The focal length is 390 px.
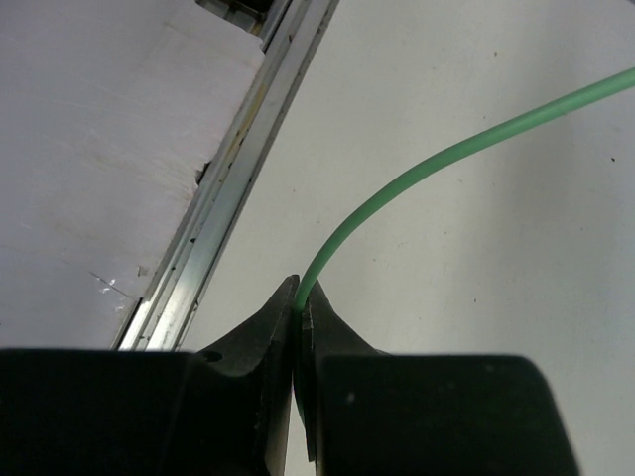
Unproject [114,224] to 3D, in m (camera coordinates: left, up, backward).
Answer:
(0.168, 0.016, -0.318)

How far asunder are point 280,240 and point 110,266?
0.465ft

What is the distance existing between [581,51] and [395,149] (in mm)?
364

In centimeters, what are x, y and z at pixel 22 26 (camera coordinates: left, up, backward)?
(25.8, 19.0, -33.7)

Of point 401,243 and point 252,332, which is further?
point 401,243

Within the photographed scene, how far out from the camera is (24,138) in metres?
0.315

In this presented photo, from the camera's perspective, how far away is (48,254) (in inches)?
11.81

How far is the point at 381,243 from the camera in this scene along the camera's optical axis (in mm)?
384

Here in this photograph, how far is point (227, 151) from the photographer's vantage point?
1.206 feet

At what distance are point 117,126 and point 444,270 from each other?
337 millimetres

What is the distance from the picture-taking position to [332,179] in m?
0.386

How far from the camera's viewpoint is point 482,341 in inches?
15.34

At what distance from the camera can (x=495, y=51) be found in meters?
0.497

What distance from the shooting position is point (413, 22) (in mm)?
469

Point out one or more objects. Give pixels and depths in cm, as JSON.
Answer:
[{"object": "metal rail", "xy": [233, 187], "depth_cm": 36.0}]

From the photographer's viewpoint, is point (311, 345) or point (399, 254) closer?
point (311, 345)

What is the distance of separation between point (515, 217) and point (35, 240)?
0.468 m

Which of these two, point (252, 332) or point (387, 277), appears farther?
point (387, 277)
